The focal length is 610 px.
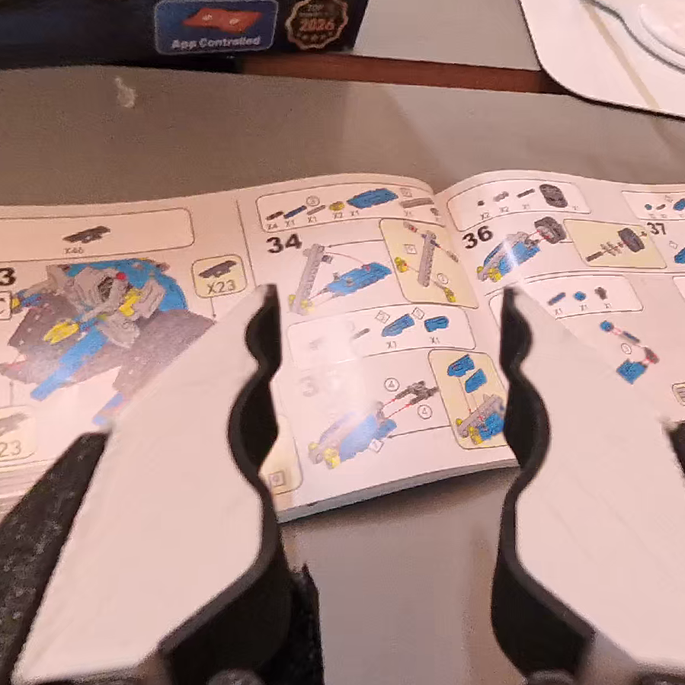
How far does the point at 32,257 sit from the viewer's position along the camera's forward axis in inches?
8.63

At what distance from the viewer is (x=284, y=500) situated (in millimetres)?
183

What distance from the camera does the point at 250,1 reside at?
0.891 feet

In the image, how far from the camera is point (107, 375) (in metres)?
0.200

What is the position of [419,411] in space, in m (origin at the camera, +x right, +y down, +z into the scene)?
(0.027, 0.023, 0.197)

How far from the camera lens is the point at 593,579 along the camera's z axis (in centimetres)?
6.7

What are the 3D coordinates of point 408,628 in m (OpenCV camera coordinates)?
(0.021, 0.085, 0.178)

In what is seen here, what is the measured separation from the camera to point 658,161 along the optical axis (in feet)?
1.059

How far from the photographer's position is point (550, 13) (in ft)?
1.225

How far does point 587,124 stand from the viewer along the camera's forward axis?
0.327 meters

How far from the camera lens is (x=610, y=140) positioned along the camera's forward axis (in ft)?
1.058
